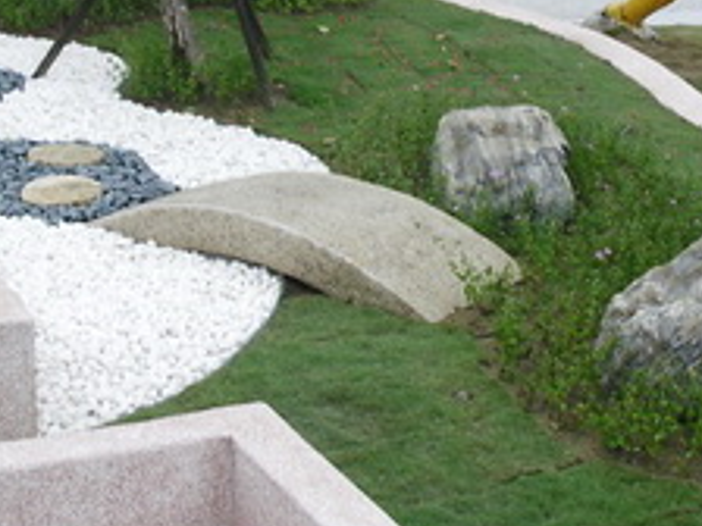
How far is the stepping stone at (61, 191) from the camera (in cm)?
740.5
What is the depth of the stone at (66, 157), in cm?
798.8
